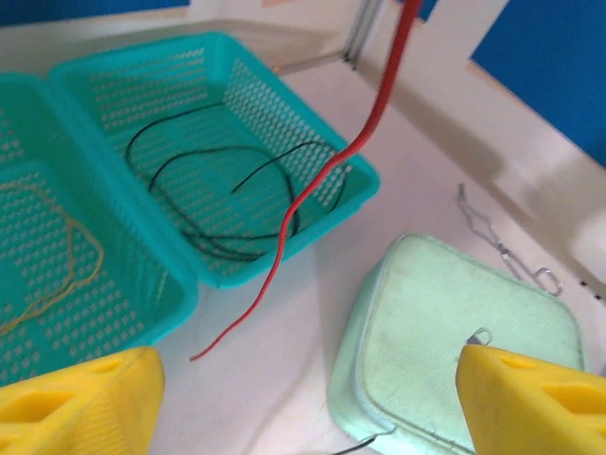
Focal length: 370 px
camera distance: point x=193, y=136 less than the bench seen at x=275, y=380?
no
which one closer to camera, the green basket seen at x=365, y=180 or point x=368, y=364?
point x=368, y=364
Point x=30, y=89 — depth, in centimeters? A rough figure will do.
41 cm
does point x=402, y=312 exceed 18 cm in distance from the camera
yes
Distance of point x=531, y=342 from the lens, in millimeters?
415 mm
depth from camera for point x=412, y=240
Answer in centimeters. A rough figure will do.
45 cm
